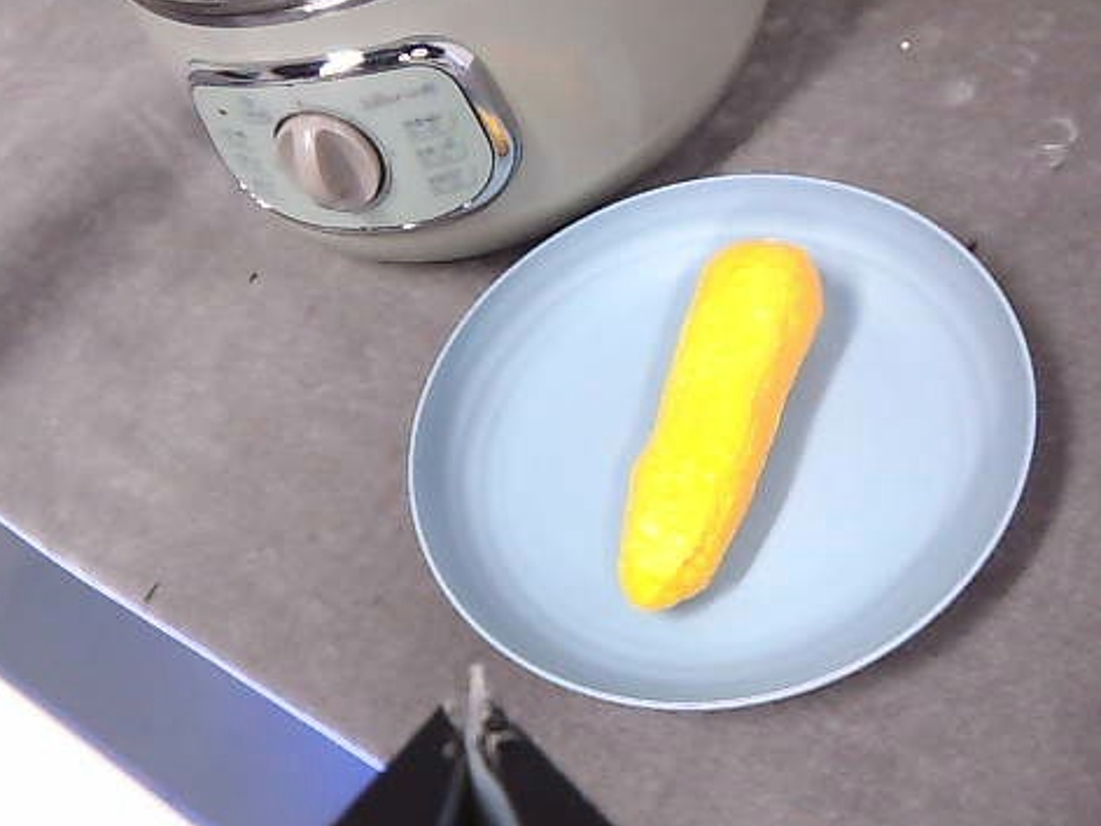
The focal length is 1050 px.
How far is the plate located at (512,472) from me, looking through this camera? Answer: about 0.377 meters
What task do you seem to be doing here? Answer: You seem to be moving a food item between the dish and the cooking appliance.
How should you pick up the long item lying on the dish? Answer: Close the jaws gently across its narrow width near the middle, then lift it straight up.
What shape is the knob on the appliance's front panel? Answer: Round, with a raised grip ridge
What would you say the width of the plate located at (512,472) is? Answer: about 0.197 meters
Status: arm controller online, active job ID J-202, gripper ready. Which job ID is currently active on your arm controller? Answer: The active job ID is J-202.
